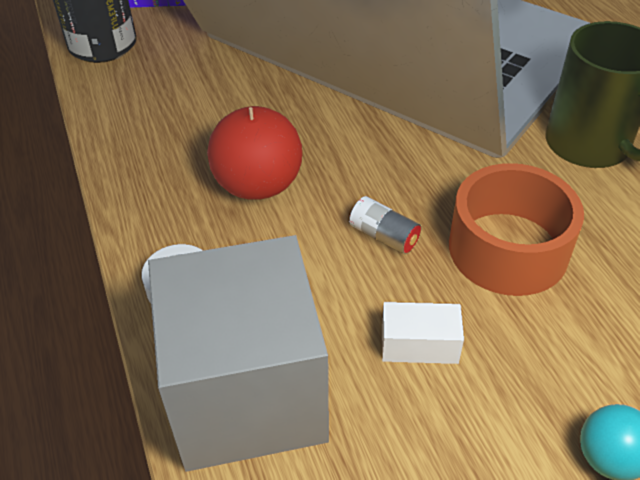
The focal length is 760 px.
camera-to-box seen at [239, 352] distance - 40.7 centimetres
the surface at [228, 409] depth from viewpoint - 42.4 centimetres
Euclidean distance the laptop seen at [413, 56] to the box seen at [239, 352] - 29.0 centimetres
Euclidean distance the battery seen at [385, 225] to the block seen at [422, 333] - 10.4 centimetres
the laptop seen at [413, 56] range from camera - 58.1 centimetres
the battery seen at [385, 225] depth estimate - 57.3 centimetres
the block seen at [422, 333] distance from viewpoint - 50.0 centimetres
